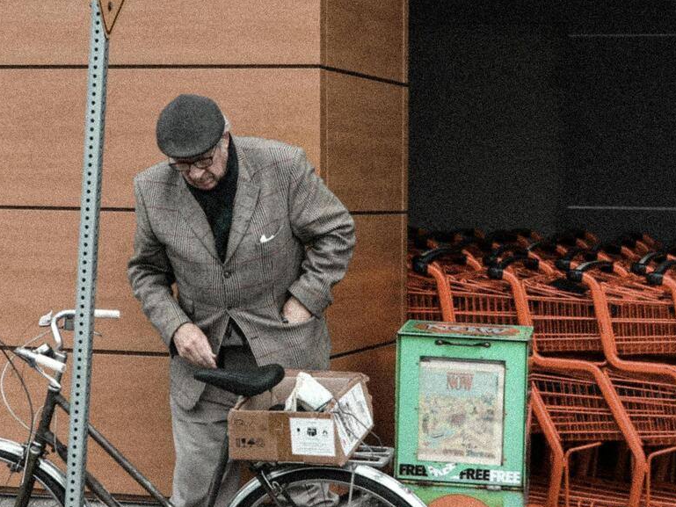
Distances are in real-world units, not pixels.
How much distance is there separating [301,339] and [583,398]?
2064 millimetres

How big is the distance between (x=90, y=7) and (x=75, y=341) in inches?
54.3

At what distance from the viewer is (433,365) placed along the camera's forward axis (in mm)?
6794

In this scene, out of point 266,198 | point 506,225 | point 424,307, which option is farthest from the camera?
point 506,225

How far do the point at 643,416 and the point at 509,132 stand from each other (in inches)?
200

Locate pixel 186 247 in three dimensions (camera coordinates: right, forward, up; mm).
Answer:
(-546, 6128, 23)

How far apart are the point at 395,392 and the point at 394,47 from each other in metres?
1.50

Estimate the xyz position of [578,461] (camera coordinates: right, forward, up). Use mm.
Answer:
(1204, 8671, -1049)

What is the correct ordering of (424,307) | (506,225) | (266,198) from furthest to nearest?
(506,225), (424,307), (266,198)

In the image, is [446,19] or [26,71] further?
[446,19]

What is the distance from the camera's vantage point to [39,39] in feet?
22.4

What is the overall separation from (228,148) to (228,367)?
0.85m

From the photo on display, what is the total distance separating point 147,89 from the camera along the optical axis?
22.1 feet

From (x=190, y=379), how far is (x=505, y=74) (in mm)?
6892

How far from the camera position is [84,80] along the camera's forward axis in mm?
6811

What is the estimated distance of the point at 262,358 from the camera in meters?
6.17

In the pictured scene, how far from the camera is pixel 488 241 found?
9.39m

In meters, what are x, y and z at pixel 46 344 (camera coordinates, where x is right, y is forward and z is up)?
(-1.08, 6.23, -0.34)

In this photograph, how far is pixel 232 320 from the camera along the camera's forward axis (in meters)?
6.20

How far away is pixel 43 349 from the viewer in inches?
241

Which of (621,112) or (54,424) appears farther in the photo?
(621,112)

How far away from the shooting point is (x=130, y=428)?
677cm
